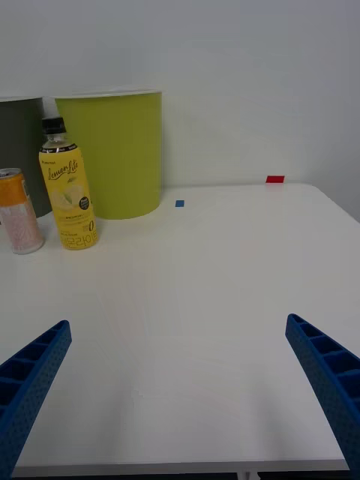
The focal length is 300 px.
Q1. How far would I have to move to get from the gray bin near (x=20, y=150) to the light green bin near (x=114, y=152) in a straight line in cm?
A1. About 18.2 cm.

Q2. Edge to edge, how wide is the yellow plastic bottle in cm?
A2. About 6.2 cm.

Q3. please estimate depth for the light green bin near (x=114, y=152)
In cm, please.
A3. About 52.1 cm.

Q4. The length of the yellow plastic bottle is what in cm?
A4. About 20.4 cm.

Q5. Which one is more in the foreground, the yellow plastic bottle or the gray bin near (x=20, y=150)?
A5. The yellow plastic bottle.

